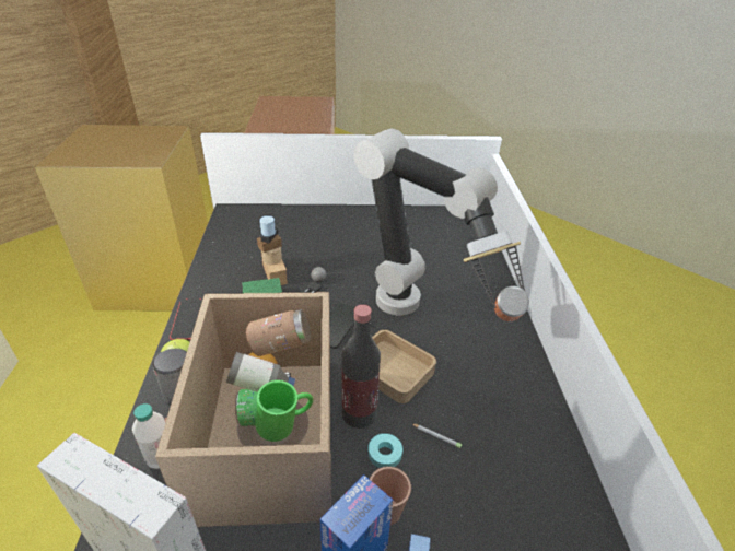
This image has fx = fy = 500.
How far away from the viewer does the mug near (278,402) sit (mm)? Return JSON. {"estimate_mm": 967}
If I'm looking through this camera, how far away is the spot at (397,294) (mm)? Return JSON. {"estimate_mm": 1294}
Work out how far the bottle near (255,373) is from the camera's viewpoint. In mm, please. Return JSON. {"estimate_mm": 953}
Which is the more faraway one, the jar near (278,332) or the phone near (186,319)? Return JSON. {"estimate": "phone"}
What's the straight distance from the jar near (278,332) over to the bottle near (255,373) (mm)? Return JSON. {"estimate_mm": 92}
